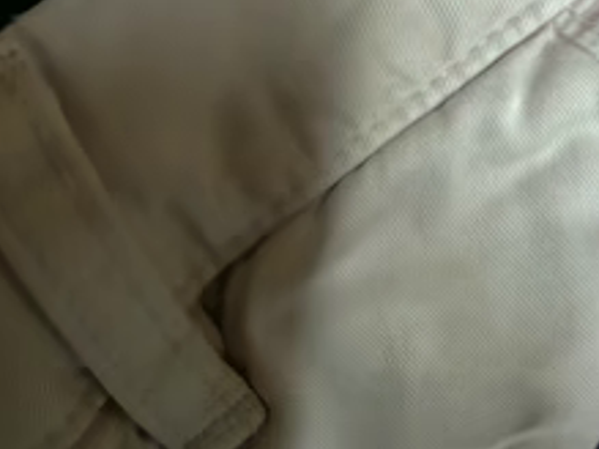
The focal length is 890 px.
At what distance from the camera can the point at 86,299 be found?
0.317 ft

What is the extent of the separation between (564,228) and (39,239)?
6.4 cm

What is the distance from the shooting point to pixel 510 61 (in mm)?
109

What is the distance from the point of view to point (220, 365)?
10.3 cm

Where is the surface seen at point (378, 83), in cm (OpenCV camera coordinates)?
(0.9, -1.7, 10.5)

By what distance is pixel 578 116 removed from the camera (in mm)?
112

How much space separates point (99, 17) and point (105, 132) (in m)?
0.013

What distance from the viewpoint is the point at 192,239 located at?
10.2cm

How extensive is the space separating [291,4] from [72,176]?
0.032 metres

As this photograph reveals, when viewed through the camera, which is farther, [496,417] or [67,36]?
[496,417]

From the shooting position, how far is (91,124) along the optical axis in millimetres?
97

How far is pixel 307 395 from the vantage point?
10.9 cm

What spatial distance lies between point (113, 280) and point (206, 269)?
1.1 cm

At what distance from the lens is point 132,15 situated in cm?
9.8

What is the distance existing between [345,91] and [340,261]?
2.0cm

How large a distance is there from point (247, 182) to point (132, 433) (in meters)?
0.032

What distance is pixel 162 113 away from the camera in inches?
3.92

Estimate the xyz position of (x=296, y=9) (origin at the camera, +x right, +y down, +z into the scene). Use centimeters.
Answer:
(-0.1, -2.5, 10.2)

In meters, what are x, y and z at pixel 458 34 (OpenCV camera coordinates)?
(0.019, -0.023, 0.107)
